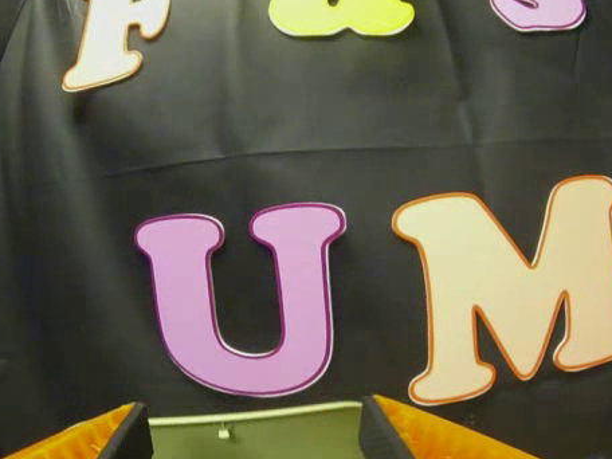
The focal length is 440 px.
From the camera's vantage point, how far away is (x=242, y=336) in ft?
1.811

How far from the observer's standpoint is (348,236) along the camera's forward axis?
0.537 meters

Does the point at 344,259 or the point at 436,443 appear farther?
the point at 344,259

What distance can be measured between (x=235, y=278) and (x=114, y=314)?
202 mm

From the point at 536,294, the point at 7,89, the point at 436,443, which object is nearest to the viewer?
the point at 436,443

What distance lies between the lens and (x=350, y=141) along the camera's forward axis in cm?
55.3

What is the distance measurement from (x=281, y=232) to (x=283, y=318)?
0.126 meters

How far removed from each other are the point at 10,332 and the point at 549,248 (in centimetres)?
83.1

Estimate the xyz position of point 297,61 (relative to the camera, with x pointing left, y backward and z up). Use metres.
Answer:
(0.008, -0.579, 0.277)

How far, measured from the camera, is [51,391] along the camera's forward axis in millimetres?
576

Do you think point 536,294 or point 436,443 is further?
point 536,294

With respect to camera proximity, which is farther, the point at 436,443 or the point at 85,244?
the point at 85,244

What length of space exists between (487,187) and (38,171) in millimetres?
694

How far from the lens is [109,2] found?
25.13 inches

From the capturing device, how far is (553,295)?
0.490m

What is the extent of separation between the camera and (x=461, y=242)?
0.515 meters

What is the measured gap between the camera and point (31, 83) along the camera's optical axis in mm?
633

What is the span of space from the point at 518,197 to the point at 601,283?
0.183 meters

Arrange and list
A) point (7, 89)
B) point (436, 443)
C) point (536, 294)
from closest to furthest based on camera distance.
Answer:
point (436, 443)
point (536, 294)
point (7, 89)

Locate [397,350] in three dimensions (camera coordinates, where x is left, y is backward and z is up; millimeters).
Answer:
(-118, -515, -174)

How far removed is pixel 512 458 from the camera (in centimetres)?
9.2

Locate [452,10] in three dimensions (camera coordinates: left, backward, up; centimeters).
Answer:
(-24.3, -56.7, 38.4)

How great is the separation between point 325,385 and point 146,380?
26.3 cm
